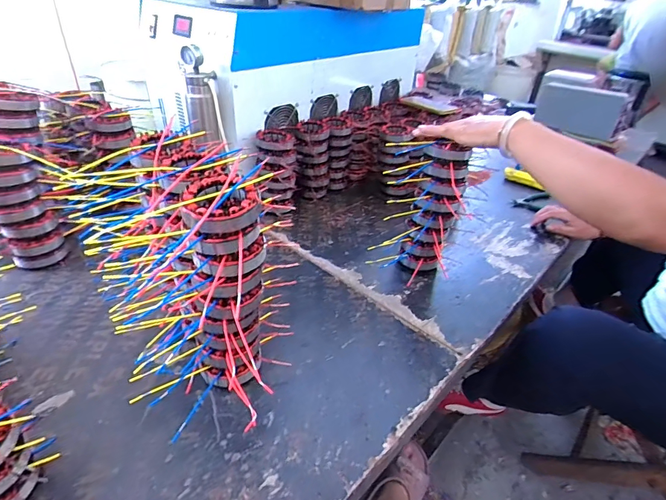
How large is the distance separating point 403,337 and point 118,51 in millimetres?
1392

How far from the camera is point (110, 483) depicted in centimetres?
45.2

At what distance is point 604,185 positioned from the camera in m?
0.570

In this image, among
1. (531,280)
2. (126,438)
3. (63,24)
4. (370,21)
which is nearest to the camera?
(126,438)

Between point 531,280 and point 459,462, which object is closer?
point 531,280

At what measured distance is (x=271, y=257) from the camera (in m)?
0.838

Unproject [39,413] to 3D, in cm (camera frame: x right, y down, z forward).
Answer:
(-37.9, 21.2, 51.4)

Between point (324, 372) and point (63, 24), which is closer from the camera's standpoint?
point (324, 372)

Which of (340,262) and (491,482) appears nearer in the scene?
(340,262)

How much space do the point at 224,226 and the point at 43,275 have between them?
0.529 meters

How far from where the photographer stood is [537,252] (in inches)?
35.09

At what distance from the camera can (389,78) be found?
1248mm

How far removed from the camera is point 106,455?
477mm

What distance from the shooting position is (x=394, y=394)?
57.7cm

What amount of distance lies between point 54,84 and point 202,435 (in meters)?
1.401

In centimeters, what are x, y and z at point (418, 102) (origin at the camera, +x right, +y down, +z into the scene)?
(26.2, -44.8, 121.4)

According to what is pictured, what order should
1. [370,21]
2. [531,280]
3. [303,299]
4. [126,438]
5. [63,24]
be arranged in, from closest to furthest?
1. [126,438]
2. [303,299]
3. [531,280]
4. [370,21]
5. [63,24]

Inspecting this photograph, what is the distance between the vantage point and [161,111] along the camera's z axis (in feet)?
3.419

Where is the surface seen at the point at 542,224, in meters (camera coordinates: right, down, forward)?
(0.529, -0.063, 1.009)

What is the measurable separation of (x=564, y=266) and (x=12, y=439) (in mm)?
1265

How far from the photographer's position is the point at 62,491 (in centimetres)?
44.1

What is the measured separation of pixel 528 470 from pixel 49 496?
1.041 metres

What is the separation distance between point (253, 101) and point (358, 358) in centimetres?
59.6
